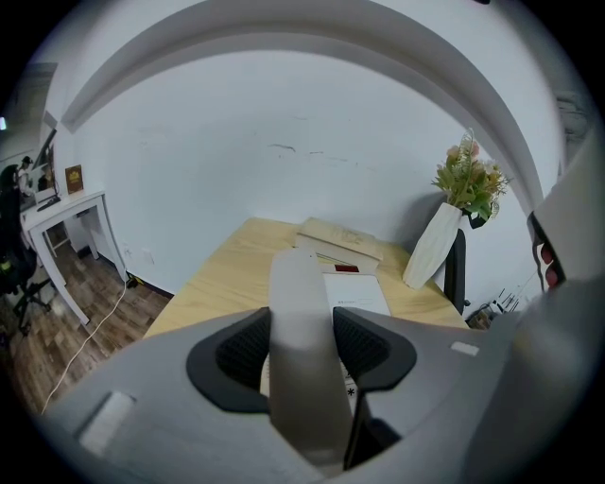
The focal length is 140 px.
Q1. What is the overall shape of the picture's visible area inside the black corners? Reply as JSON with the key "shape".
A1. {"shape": "round"}

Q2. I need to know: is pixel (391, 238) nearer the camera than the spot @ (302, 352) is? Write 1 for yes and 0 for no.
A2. 0

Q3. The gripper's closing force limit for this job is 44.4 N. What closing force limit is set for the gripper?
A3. The closing force limit is 44.4 N.

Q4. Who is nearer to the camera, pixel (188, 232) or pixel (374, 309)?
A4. pixel (374, 309)

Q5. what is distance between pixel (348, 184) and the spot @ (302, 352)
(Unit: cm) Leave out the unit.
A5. 47.7

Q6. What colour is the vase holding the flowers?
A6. The vase is white.

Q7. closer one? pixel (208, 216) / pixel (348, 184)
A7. pixel (348, 184)

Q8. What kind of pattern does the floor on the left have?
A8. The floor has a wood-plank pattern.

